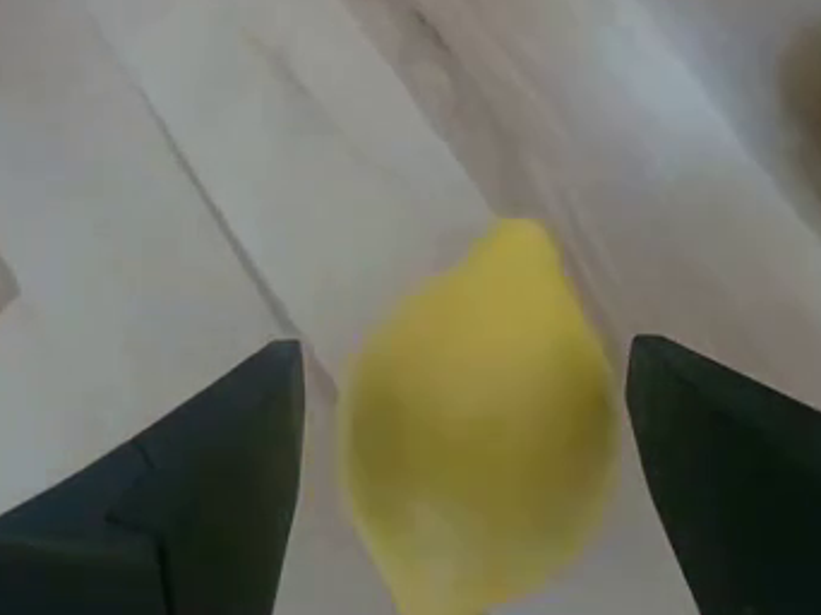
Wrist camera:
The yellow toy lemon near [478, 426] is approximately 2 inches in width.
